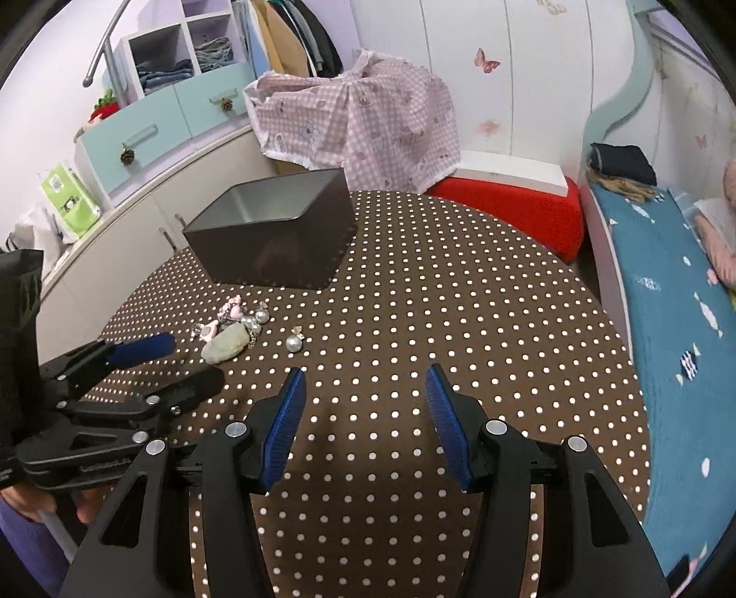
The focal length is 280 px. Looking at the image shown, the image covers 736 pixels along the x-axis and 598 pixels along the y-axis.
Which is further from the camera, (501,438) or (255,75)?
(255,75)

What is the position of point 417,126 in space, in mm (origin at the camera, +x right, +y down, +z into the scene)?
(208, -678, 900)

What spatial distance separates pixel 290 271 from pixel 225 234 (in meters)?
0.065

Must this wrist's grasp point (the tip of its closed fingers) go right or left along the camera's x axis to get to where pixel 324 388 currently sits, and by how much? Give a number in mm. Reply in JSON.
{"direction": "left", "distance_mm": 24}

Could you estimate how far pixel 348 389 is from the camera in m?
0.167

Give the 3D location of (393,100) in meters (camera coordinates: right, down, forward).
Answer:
(0.106, -0.698, 0.775)

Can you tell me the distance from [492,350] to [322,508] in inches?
5.36

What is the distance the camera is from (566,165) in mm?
1018

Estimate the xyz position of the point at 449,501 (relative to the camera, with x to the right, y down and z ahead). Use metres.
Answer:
(0.043, 0.095, 0.111)

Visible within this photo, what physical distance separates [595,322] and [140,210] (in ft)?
3.263

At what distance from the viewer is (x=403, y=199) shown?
311mm

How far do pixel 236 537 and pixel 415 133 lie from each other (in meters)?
1.124

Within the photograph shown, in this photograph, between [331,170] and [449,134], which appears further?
[449,134]

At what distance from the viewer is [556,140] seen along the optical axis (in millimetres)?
961

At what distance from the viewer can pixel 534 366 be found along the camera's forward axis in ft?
0.490

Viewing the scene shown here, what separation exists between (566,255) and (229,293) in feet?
4.407

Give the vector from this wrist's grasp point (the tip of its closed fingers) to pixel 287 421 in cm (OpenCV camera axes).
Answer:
(-2.6, 0.2, -4.1)

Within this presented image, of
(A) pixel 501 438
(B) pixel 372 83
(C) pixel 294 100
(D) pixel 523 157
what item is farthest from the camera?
(D) pixel 523 157

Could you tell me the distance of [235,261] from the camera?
0.236 metres

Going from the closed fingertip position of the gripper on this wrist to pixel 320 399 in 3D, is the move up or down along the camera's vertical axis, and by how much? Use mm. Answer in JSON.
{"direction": "down", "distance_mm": 20}

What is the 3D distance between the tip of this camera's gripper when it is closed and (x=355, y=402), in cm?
3.7

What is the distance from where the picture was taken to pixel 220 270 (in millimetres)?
253

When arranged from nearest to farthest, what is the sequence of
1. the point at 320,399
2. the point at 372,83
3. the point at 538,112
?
1. the point at 320,399
2. the point at 372,83
3. the point at 538,112

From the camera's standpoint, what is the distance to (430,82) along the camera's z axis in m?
0.901

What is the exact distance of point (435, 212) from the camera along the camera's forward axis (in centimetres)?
28.0

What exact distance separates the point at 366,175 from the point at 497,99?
0.900 metres

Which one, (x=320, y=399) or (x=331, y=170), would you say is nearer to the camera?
(x=320, y=399)
